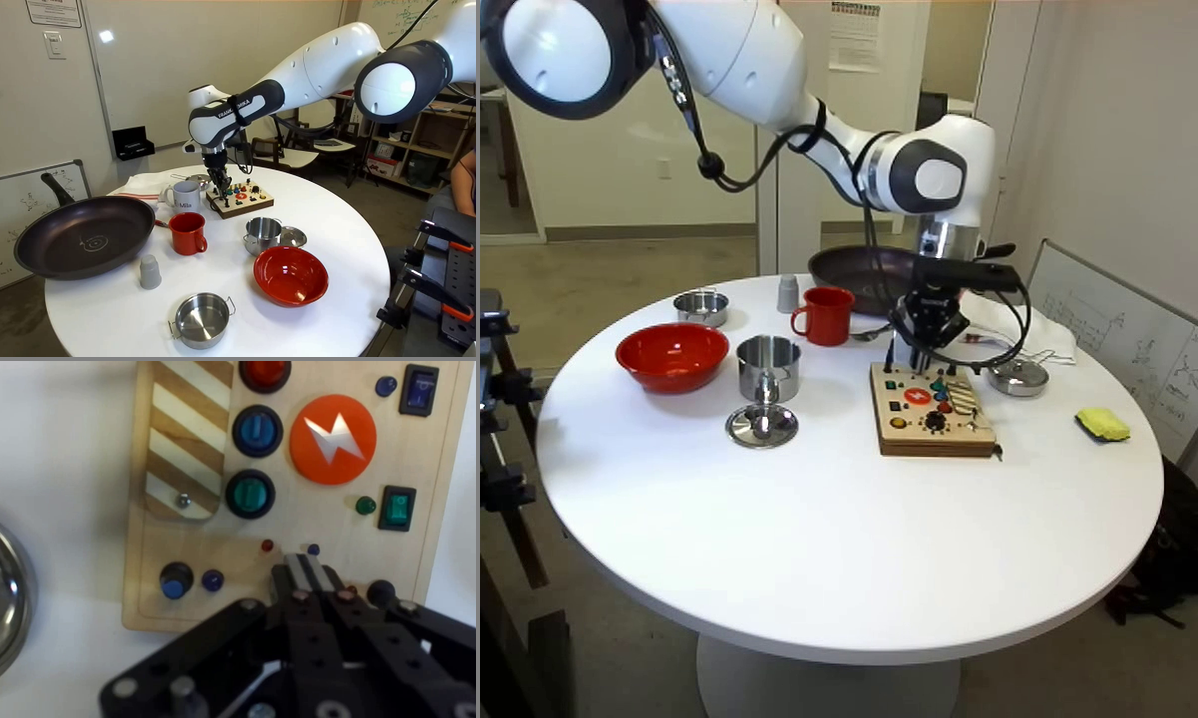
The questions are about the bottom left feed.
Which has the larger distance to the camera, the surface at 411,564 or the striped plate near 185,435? the surface at 411,564
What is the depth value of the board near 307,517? about 17.1 cm
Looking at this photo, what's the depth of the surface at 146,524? about 16.5 cm
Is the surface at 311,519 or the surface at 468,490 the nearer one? the surface at 311,519
